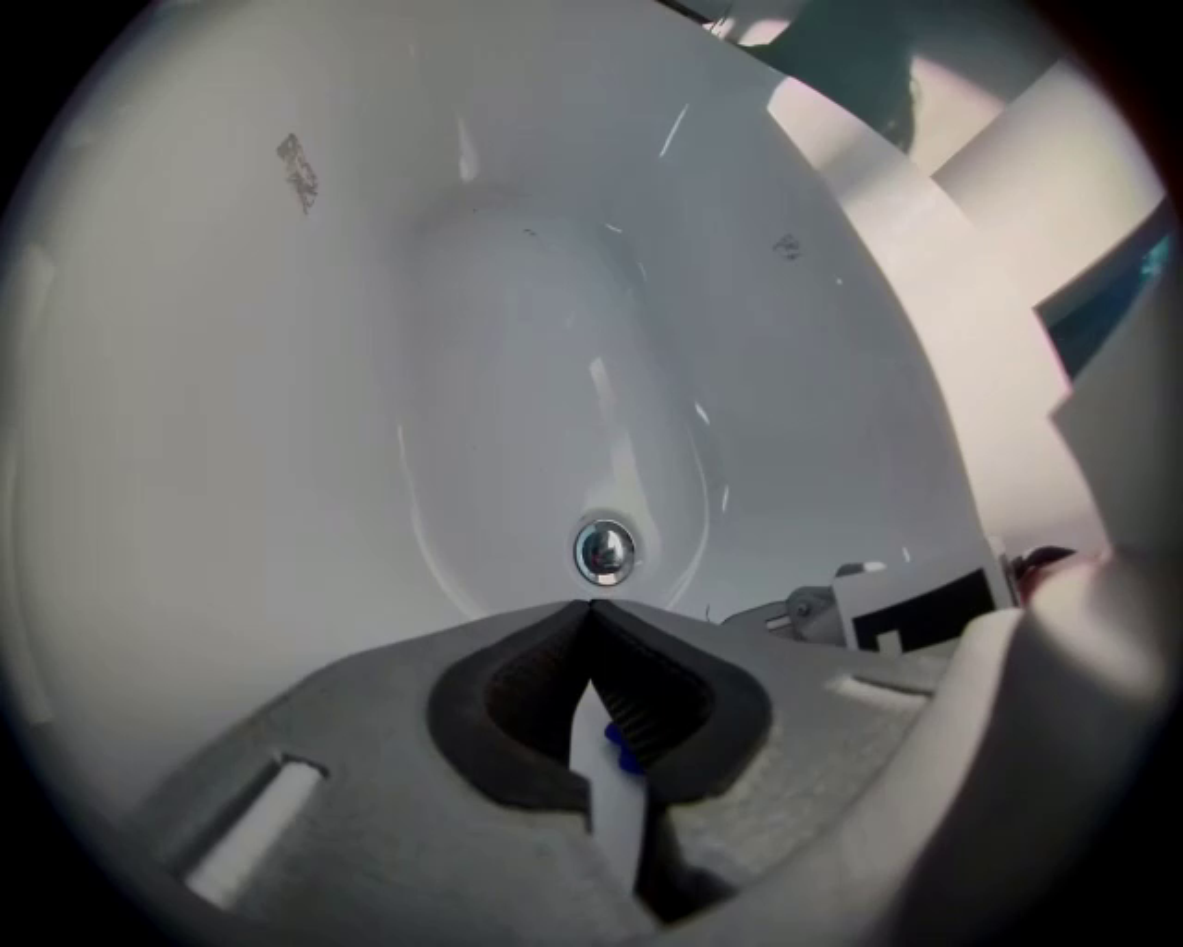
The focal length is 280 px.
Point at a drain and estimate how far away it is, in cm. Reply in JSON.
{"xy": [603, 550], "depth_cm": 28.4}
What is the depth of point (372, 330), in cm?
22.8
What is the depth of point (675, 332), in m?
0.400
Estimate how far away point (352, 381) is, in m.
0.203
